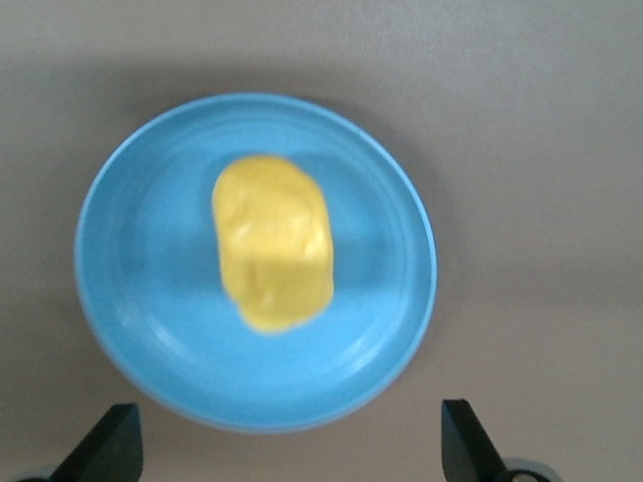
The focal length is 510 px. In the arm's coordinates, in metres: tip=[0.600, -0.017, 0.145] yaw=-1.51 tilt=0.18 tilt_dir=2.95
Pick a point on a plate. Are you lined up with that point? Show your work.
Plate: at (165, 321)
Going straight down, the gripper lands at: (311, 283)
Error right in the image ≈ -0.091 m
Error up in the image ≈ -0.040 m
Image right, in the arm's axes = (cos(yaw), sin(yaw)) = (cos(-1.51), sin(-1.51)) = (0.061, -0.998)
Image up, in the arm's axes = (-sin(yaw), cos(yaw)) = (0.998, 0.061)
Move = error right × image right + error up × image up = -0.091 × (0.061, -0.998) + (-0.040) × (0.998, 0.061) = (-0.045, 0.088) m
Goal = tip + move = (0.600, -0.017) + (-0.045, 0.088) = (0.555, 0.071) m
Length of the move = √((-0.045)² + 0.088²) = 0.099 m
Lined up (within 0.02 m)? 0.099 ≥ 0.02, so no
